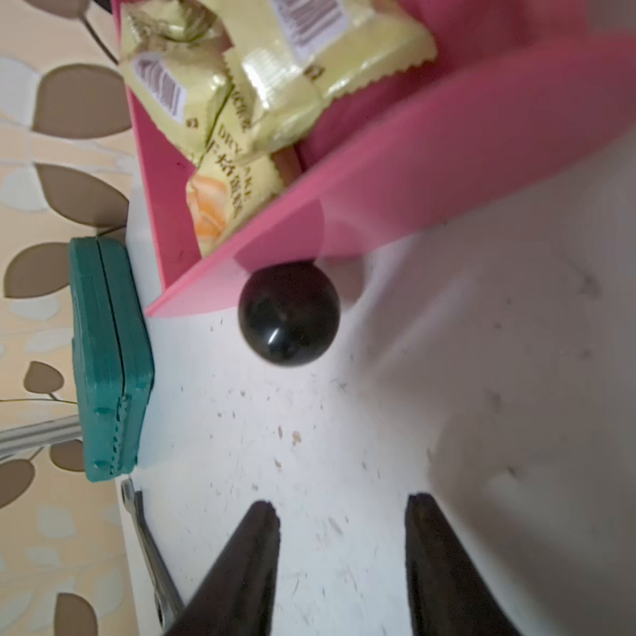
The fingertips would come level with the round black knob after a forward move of 0.023 m.
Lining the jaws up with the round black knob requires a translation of 0.012 m to the left and 0.047 m up.
